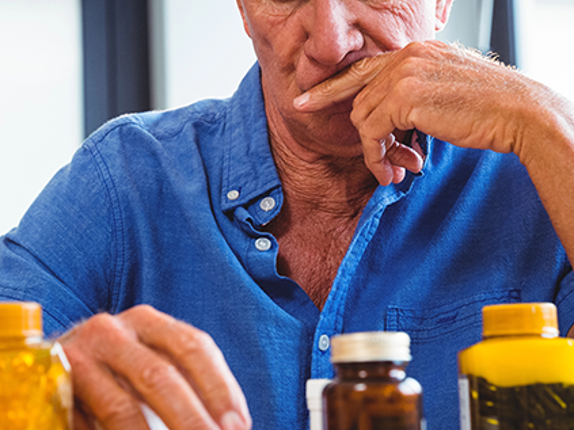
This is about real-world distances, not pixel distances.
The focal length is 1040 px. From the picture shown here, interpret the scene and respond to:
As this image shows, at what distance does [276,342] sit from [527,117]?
1.19 ft

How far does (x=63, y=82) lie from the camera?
3656 millimetres

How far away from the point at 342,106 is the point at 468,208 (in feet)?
0.62

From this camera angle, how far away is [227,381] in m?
0.62

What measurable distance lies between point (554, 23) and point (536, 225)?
1891 mm

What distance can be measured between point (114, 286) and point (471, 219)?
422 millimetres

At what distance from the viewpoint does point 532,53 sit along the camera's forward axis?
3036 mm

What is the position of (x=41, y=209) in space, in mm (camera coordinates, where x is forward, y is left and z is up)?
(1197, 285, 6)

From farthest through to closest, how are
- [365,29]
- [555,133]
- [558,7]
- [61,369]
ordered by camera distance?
[558,7]
[365,29]
[555,133]
[61,369]

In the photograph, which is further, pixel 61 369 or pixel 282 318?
pixel 282 318

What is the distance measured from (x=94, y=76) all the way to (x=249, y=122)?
251 cm

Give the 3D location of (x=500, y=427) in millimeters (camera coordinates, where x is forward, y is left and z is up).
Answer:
(670, -133, -133)

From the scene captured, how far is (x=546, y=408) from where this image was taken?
67 cm

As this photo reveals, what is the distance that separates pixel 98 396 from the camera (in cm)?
63

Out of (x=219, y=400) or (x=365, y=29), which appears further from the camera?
(x=365, y=29)

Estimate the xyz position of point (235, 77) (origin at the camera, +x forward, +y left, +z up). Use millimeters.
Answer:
(3562, 177, 470)

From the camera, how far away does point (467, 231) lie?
1192 mm

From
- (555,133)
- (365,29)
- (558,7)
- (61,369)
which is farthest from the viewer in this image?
(558,7)

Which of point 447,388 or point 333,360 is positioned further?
point 447,388

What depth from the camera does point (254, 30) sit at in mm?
1198

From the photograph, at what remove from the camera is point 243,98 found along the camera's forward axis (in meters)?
1.34

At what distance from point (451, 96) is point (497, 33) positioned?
7.31ft

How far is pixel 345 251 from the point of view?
124 centimetres
